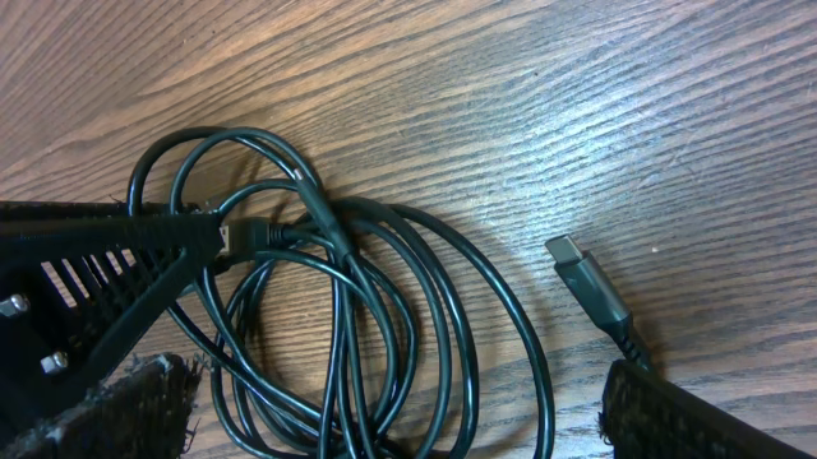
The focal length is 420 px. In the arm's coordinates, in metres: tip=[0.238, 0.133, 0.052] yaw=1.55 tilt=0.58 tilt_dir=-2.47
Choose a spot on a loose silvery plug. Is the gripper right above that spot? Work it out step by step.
Loose silvery plug: pixel (586, 283)
Where the gripper would land: (463, 329)
Gap right in the picture ≈ 0.039 m
Gap up in the picture ≈ 0.019 m
Picture right, in the arm's axes = (cos(yaw), sin(yaw)) = (cos(1.55), sin(1.55)) = (0.021, 1.000)
Picture up, in the arm's axes = (-sin(yaw), cos(yaw)) = (-1.000, 0.021)
Move = gap right * picture right + gap up * picture up = 0.039 * (0.021, 1.000) + 0.019 * (-1.000, 0.021) = (-0.018, 0.039) m
Target = tip + move = (0.238, 0.133) + (-0.018, 0.039) = (0.220, 0.172) m
Length of the move = sqrt((-0.018)^2 + 0.039^2) = 0.043 m
Lined up (within 0.02 m)? 0.043 >= 0.02, so no
